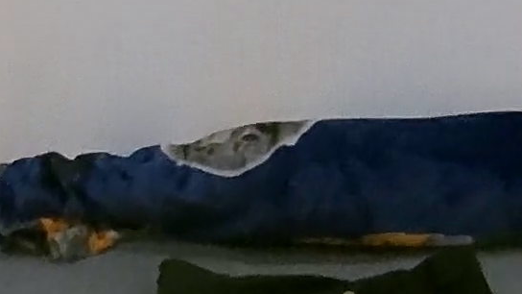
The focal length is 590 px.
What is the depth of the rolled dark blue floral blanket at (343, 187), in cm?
55.3
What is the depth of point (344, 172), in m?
0.523
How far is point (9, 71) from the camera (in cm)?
62.7
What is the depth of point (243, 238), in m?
0.556
